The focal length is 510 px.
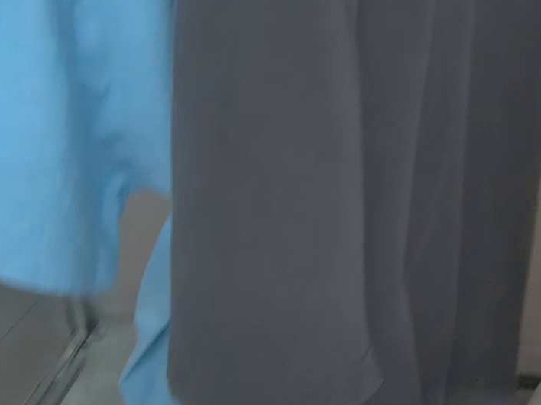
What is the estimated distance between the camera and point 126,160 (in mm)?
245

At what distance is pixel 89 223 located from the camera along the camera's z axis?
246 mm

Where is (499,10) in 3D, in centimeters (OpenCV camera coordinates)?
(11.4, -9.2, 24.4)

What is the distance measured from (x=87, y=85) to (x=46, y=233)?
2.25 inches

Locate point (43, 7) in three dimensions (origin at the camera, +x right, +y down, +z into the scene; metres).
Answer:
(-0.072, -0.061, 0.207)

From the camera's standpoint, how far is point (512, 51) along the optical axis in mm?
258

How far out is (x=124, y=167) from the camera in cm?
24.8

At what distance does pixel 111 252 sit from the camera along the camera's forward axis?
0.875ft

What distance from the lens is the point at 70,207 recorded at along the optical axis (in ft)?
0.778

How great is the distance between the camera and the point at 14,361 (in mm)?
573

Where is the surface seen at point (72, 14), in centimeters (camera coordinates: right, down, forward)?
(-6.5, -6.1, 21.3)

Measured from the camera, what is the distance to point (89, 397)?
605 millimetres

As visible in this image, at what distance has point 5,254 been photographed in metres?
0.231
